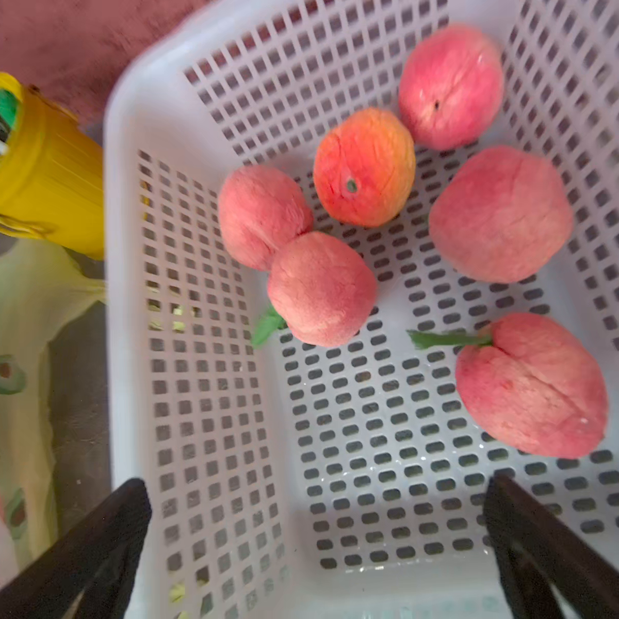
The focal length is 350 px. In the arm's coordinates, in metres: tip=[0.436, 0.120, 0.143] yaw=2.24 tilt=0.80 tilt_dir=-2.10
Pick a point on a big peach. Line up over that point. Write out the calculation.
Big peach: at (366, 160)
Spot straight below the gripper: (389, 448)
Gap right in the picture: about 0.004 m
Gap up in the picture: about 0.151 m
Picture right, in the arm's axes = (cos(yaw), sin(yaw)) = (cos(2.24), sin(2.24)) = (-0.620, 0.784)
Picture up, in the arm's axes = (-sin(yaw), cos(yaw)) = (-0.784, -0.620)
Move = gap right * picture right + gap up * picture up = 0.004 * (-0.620, 0.784) + 0.151 * (-0.784, -0.620) = (-0.121, -0.090) m
Goal = tip + move = (0.436, 0.120) + (-0.121, -0.090) = (0.315, 0.030) m
Length of the move = sqrt((-0.121)^2 + (-0.090)^2) = 0.151 m
Lined up already (within 0.02 m)? 0.151 >= 0.02, so no
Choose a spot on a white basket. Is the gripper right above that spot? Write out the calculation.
White basket: at (314, 460)
Spot straight below the gripper: (389, 448)
Gap right in the picture: about -0.049 m
Gap up in the picture: about -0.009 m
Picture right, in the arm's axes = (cos(yaw), sin(yaw)) = (cos(2.24), sin(2.24)) = (-0.620, 0.784)
Picture up, in the arm's axes = (-sin(yaw), cos(yaw)) = (-0.784, -0.620)
Move = gap right * picture right + gap up * picture up = -0.049 * (-0.620, 0.784) + (-0.009) * (-0.784, -0.620) = (0.037, -0.033) m
Goal = tip + move = (0.436, 0.120) + (0.037, -0.033) = (0.473, 0.087) m
Length of the move = sqrt(0.037^2 + (-0.033)^2) = 0.050 m
Lined up (within 0.02 m)? 0.050 >= 0.02, so no
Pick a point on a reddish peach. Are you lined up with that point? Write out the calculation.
Reddish peach: at (263, 215)
Spot straight below the gripper: (389, 448)
Gap right in the picture: about -0.063 m
Gap up in the picture: about 0.131 m
Picture right, in the arm's axes = (cos(yaw), sin(yaw)) = (cos(2.24), sin(2.24)) = (-0.620, 0.784)
Picture up, in the arm's axes = (-sin(yaw), cos(yaw)) = (-0.784, -0.620)
Move = gap right * picture right + gap up * picture up = -0.063 * (-0.620, 0.784) + 0.131 * (-0.784, -0.620) = (-0.064, -0.131) m
Goal = tip + move = (0.436, 0.120) + (-0.064, -0.131) = (0.372, -0.011) m
Length of the move = sqrt((-0.064)^2 + (-0.131)^2) = 0.146 m
Lined up (within 0.02 m)? 0.146 >= 0.02, so no
